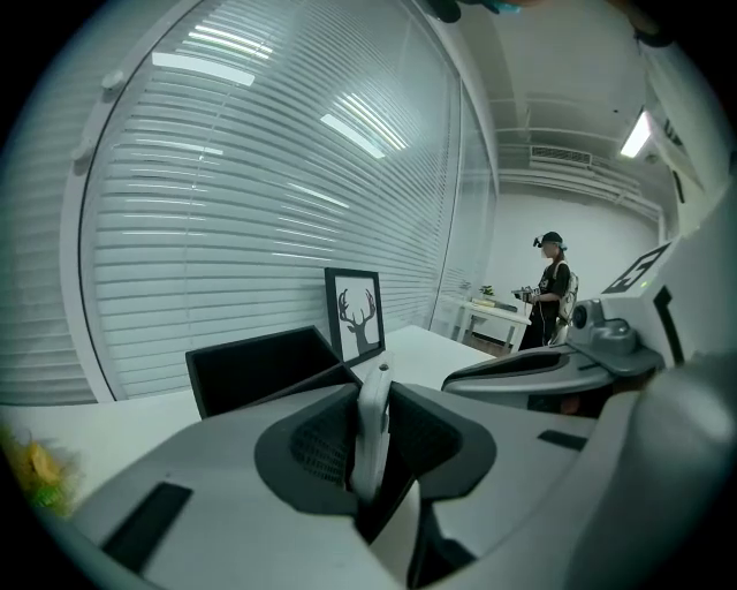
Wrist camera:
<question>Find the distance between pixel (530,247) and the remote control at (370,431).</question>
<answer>Around 3323 mm, point to point.</answer>
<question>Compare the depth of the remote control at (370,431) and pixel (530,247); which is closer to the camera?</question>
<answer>I'd say the remote control at (370,431).</answer>
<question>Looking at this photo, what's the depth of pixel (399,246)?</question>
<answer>Pixel (399,246) sits about 546 mm away.</answer>
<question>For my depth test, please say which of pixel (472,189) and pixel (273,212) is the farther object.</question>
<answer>Pixel (472,189) is further.</answer>
